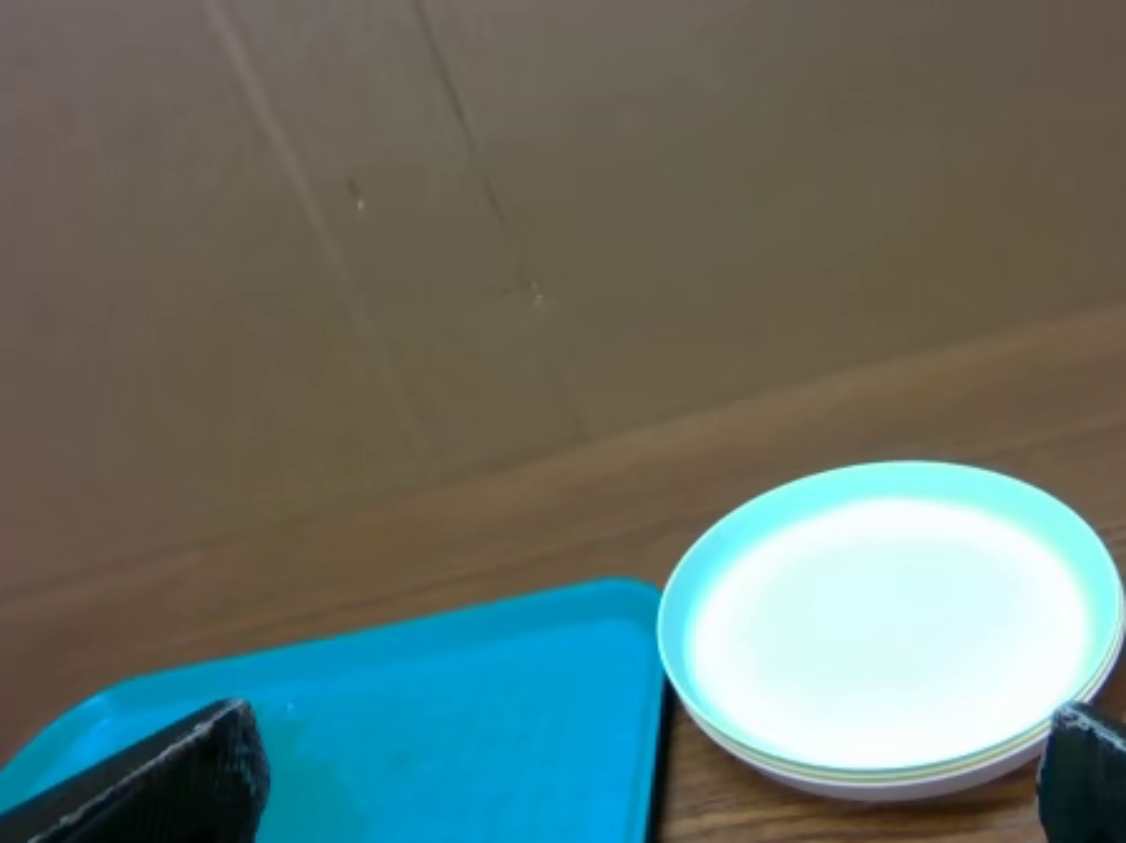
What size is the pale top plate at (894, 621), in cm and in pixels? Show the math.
Real size ~ 17.9 cm
Opposite edges: (659, 631), (1124, 631)
Apparent size = 1124 - 659 = 465 px
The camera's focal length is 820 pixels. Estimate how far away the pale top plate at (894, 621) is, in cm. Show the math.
Depth = focal length * real size / apparent size = 820 * 17.9 / 465 = 31.6 cm
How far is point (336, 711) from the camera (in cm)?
43.7
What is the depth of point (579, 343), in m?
0.620
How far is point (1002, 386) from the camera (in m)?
0.507
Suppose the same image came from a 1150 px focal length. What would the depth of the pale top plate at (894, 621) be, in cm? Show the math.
Depth = focal length * real size / apparent size = 1150 * 17.9 / 465 = 44.3 cm
